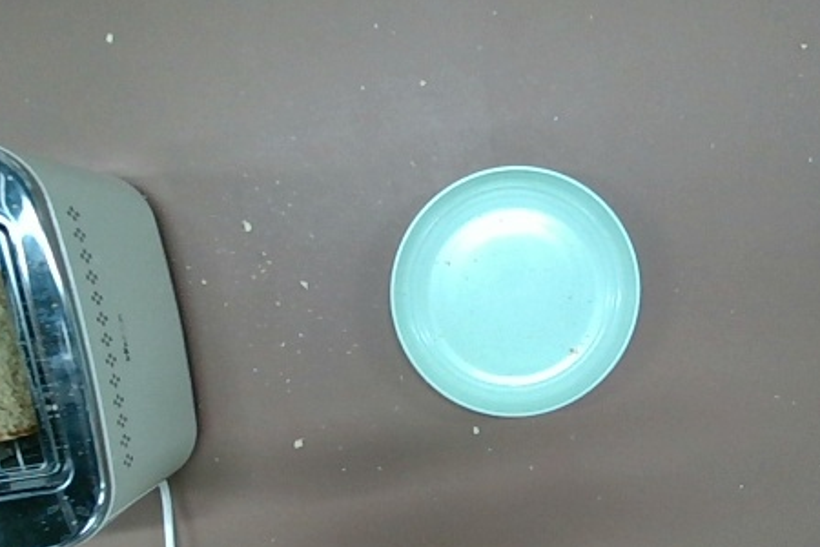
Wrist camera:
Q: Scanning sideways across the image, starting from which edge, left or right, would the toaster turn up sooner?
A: left
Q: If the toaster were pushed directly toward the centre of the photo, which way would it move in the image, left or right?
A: right
